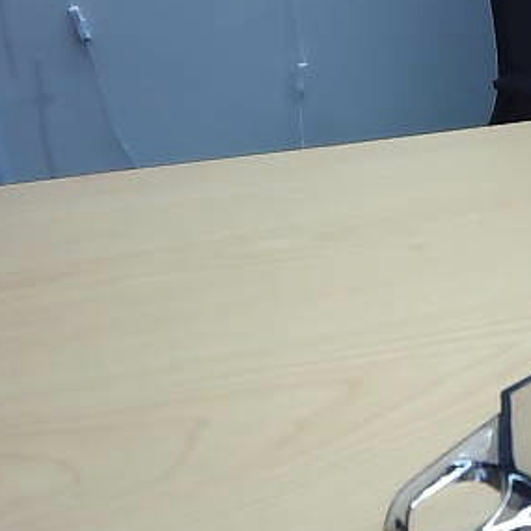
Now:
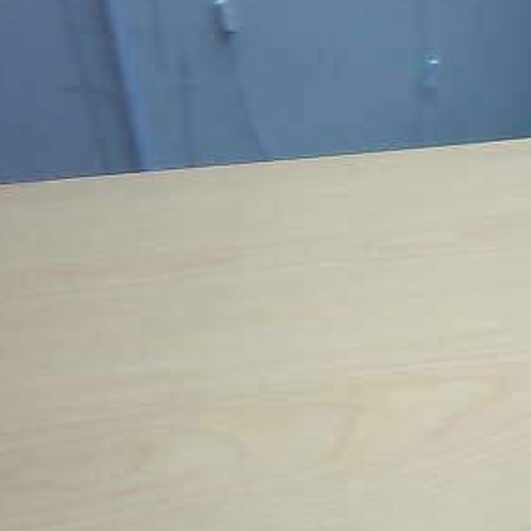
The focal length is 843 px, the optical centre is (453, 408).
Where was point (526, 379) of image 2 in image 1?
[377, 379]
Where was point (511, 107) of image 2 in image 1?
[385, 108]
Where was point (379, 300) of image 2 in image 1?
[228, 308]
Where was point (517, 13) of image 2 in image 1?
[383, 15]
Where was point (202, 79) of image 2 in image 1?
[58, 88]
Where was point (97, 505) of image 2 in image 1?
out of view
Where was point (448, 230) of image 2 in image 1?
[302, 233]
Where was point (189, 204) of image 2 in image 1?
[27, 218]
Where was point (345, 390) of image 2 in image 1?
[190, 402]
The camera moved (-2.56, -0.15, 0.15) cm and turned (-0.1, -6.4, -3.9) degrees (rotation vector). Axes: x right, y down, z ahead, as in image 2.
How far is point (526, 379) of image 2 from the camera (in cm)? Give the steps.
In image 1: (377, 379)
Lens distortion: small
With the camera's turn undone = (377, 379) rotated by (0.1, 6.4, 3.9) degrees = (473, 376)
Parallax in x = 473 - 526 = -53 px
Pixels from centre = 473 - 453 = 20 px
Depth = (focal length · move right - pixels from centre · move ahead) / parallax = (843 · (-2.56) - 20 · 0.15) / (-53) = (-2158.08 - 3) / (-53) = -2161.08 / (-53) = 40.8 cm
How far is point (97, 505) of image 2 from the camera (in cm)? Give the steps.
In image 1: out of view, so can't triangulate
Estimated depth ≈ 33.1 cm
